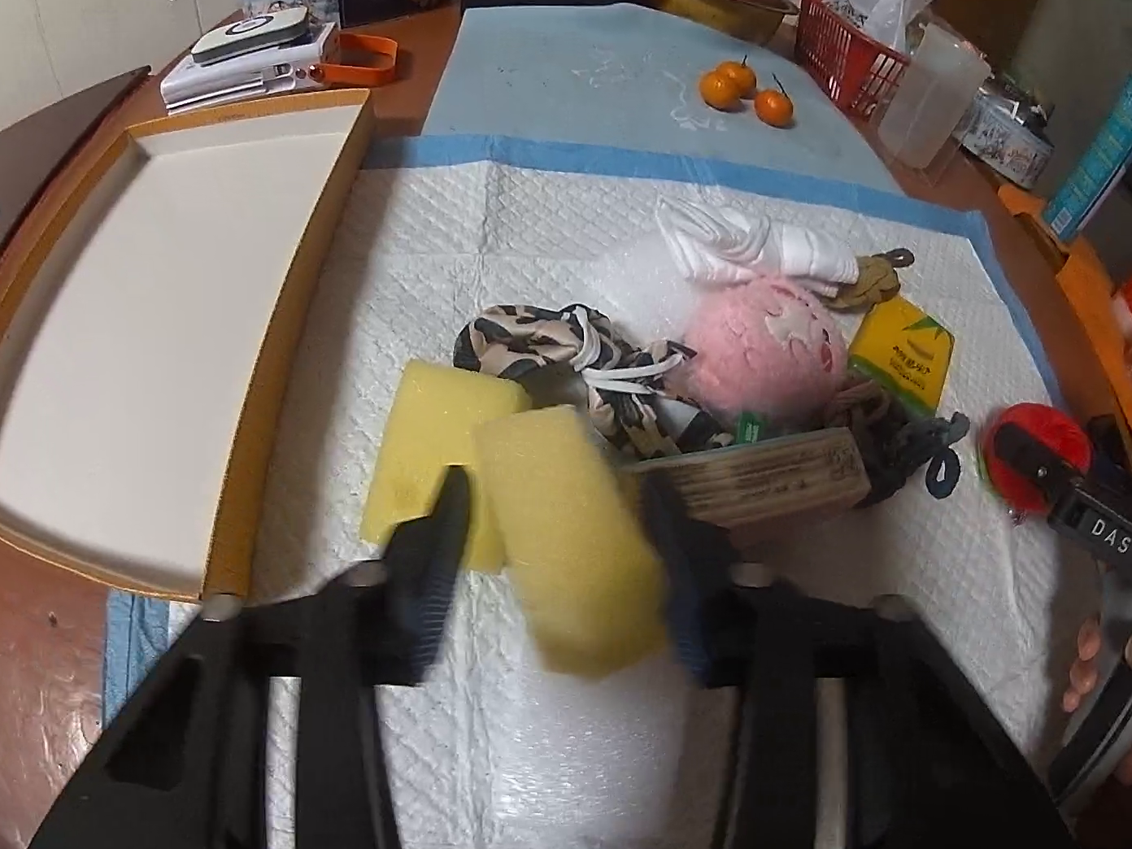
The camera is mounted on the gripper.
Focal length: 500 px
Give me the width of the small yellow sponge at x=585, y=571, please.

0.028 meters.

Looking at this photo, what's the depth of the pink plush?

0.169 meters.

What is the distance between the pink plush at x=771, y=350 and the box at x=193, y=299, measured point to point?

0.258 meters.

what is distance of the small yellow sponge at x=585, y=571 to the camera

0.091 meters.

